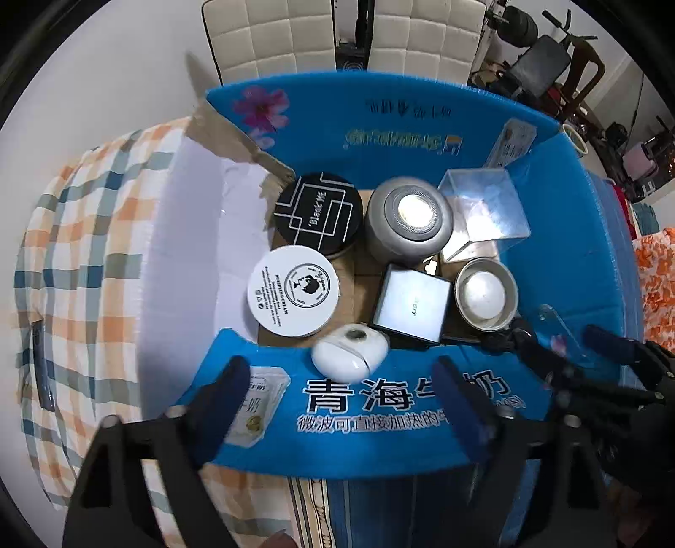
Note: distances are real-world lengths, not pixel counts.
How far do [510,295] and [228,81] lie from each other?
0.957 m

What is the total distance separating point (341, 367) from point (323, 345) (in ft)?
0.064

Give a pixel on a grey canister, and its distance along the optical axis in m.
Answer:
[407, 219], 0.176 m

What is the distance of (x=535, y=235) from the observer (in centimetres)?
18.8

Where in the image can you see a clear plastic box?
(484, 210)

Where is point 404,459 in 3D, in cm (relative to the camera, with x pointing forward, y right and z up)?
(10.1, 3.1, -8.2)

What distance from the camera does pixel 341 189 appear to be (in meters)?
0.202

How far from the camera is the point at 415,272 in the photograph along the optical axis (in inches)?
7.63

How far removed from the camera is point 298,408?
14.0cm

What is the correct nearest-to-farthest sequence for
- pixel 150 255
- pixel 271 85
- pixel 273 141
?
pixel 150 255
pixel 271 85
pixel 273 141

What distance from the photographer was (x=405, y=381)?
0.545 feet

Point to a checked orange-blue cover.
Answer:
(85, 252)

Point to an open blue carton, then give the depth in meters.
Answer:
(422, 139), 0.188 meters

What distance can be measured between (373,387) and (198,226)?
163mm

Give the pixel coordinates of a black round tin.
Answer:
(319, 213)

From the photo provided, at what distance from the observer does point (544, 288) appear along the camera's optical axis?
0.592 ft

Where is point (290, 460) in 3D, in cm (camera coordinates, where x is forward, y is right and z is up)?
(10.1, -2.3, -8.2)

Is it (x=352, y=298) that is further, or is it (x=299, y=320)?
(x=352, y=298)

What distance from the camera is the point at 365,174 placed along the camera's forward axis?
0.223 meters

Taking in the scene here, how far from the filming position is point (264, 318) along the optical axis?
0.172 m

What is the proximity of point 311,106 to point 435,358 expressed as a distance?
0.715ft

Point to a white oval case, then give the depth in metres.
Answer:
(349, 352), 0.168 metres

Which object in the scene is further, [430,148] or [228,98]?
[430,148]
